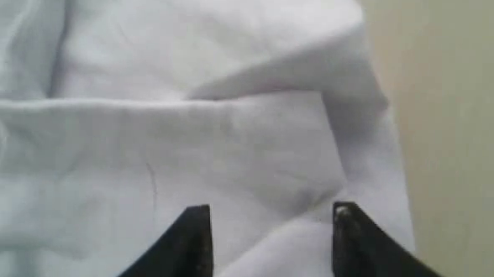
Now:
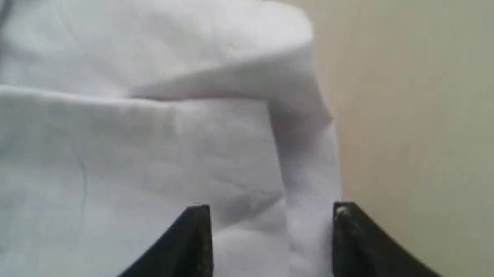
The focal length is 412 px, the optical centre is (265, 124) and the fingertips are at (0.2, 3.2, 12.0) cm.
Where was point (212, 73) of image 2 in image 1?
[265, 67]
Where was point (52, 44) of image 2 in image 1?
[112, 55]
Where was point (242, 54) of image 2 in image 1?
[291, 46]
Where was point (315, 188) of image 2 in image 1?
[377, 176]
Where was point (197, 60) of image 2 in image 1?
[248, 56]
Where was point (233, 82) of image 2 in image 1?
[287, 75]
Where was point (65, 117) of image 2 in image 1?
[131, 124]
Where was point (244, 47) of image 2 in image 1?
[293, 38]
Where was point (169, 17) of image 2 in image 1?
[216, 16]
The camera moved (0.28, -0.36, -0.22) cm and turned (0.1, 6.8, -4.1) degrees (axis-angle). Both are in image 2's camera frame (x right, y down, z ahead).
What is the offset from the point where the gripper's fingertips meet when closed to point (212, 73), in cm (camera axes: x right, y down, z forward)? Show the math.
In image 1: (265, 67)
Lens distortion: small
Without the rotation = (265, 67) rotated by (-0.1, -6.8, 4.1) degrees = (220, 66)
Parallax in x = 220 - 212 = 8 px, too small to triangulate
Depth ≈ 11.8 cm
Right of the camera = (x - centre x) × depth / focal length = (212 - 265) × 11.8 / 412 = -1.5 cm
Down from the camera = (y - centre y) × depth / focal length = (73 - 124) × 11.8 / 412 = -1.5 cm
From the fingertips = (right, down, depth) - fingertips = (-1.5, -1.5, 11.8) - (0.2, 3.2, 12.0) = (-1.7, -4.7, -0.2) cm
Between the fingers? no
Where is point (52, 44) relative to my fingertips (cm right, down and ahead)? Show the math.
In image 1: (112, 55)
Lens distortion: small
Without the rotation = (112, 55) rotated by (-0.1, -6.8, 4.1) degrees = (59, 39)
Parallax in x = 59 - 52 = 7 px, too small to triangulate
Depth ≈ 12.9 cm
Right of the camera = (x - centre x) × depth / focal length = (52 - 265) × 12.9 / 412 = -6.7 cm
Down from the camera = (y - centre y) × depth / focal length = (44 - 124) × 12.9 / 412 = -2.5 cm
From the fingertips = (right, down, depth) - fingertips = (-6.7, -2.5, 12.9) - (0.2, 3.2, 12.0) = (-6.9, -5.7, 0.9) cm
Between the fingers? no
